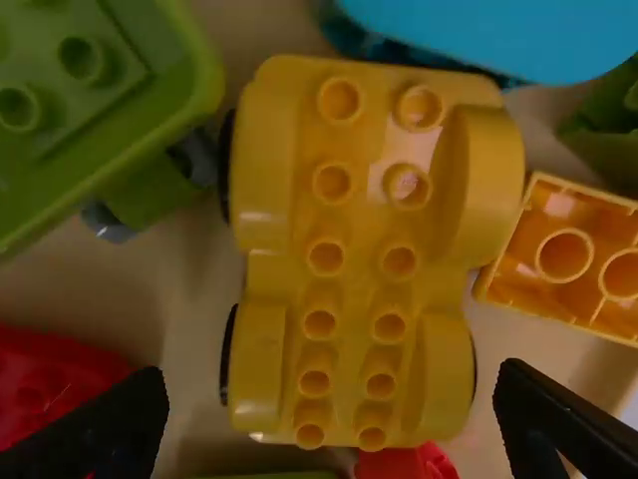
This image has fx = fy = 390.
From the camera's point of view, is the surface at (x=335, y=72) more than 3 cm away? yes
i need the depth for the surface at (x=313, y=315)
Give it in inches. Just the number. 3.4
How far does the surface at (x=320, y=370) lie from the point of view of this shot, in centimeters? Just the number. 8.8
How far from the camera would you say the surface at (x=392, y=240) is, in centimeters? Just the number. 8.1
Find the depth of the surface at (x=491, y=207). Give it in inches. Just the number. 2.9
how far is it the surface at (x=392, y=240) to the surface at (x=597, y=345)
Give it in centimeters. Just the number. 8.9
